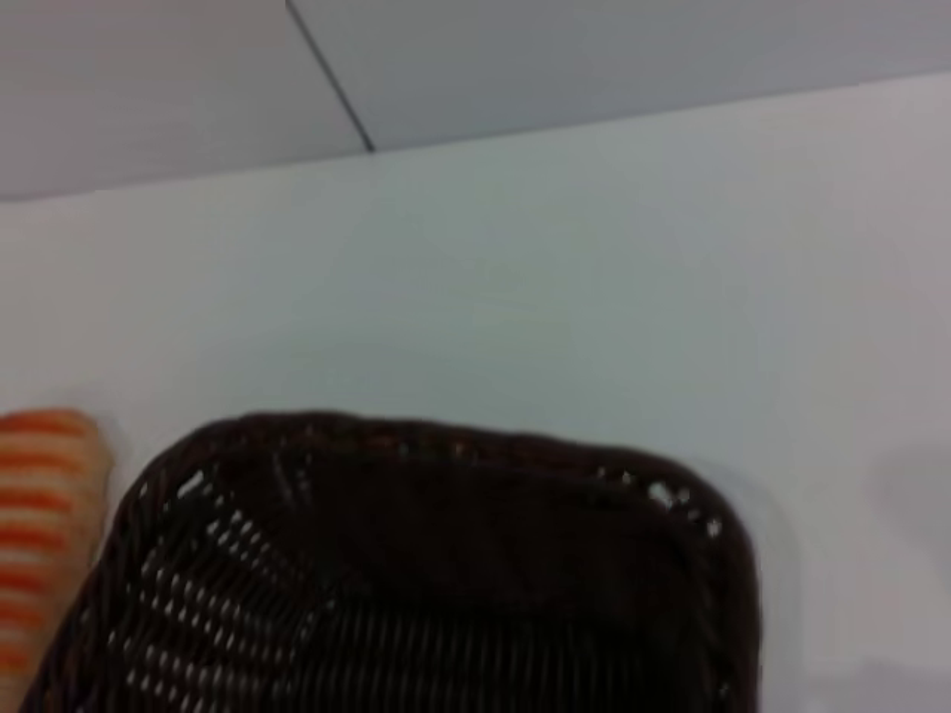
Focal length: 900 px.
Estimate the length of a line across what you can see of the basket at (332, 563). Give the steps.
Real span ≈ 19.4 cm
Edges: (100, 562), (754, 562)
Apparent span = 754 − 100 = 654 px
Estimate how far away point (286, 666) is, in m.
0.33
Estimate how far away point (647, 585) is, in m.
0.28
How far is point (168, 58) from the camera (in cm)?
42.3
